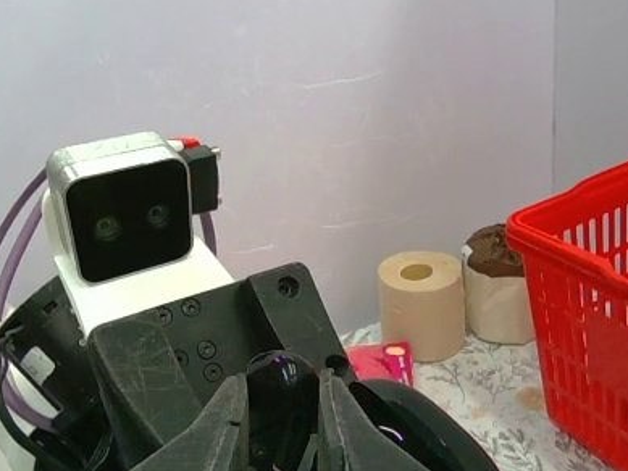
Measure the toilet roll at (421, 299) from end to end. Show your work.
Actual span: about 14.0 cm
Endpoints: (419, 251), (425, 361)
Span in pixels = sqrt((425 - 419)^2 + (361 - 251)^2) = 110 px
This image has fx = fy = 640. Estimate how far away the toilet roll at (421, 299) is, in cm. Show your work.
Depth = focal length * actual span / span in pixels = 640 * 14.0 / 110 = 81.5 cm
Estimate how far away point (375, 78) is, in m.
0.797
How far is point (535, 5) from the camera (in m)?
0.826
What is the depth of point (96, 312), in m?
0.212
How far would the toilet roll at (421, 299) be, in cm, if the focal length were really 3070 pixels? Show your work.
Depth = focal length * actual span / span in pixels = 3070 * 14.0 / 110 = 390.7 cm
